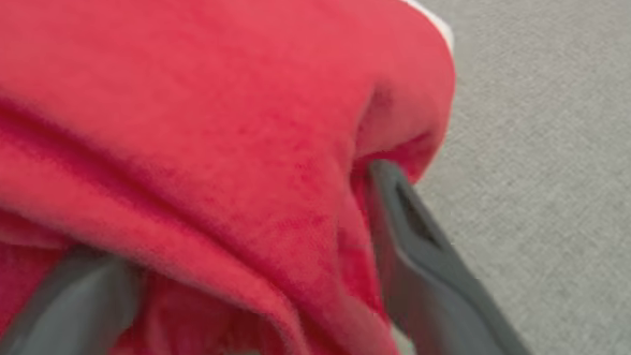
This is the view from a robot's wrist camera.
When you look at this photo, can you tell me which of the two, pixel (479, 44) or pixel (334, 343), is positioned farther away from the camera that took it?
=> Pixel (479, 44)
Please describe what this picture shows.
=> A close view shows soft, folded red fabric with two dark gripper fingers against it, beside a plain grey surface.
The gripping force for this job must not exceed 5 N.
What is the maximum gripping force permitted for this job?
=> 5 N
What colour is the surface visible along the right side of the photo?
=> Light grey
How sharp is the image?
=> The image is rather soft and blurry, particularly at the gripper fingers in the foreground.
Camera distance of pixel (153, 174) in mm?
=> ~78 mm
